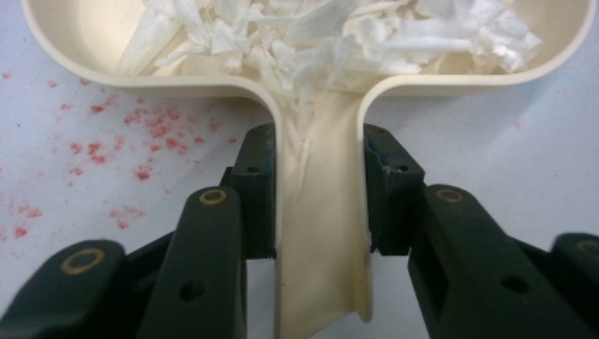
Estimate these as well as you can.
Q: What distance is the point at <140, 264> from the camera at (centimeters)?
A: about 6.3 cm
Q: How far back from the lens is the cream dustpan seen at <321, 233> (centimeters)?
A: about 9.5 cm
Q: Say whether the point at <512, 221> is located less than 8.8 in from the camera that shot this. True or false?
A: true
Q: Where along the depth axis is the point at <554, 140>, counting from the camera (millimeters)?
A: about 123 mm
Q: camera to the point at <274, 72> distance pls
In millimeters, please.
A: about 92 mm
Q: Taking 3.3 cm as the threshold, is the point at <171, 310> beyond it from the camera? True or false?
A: true
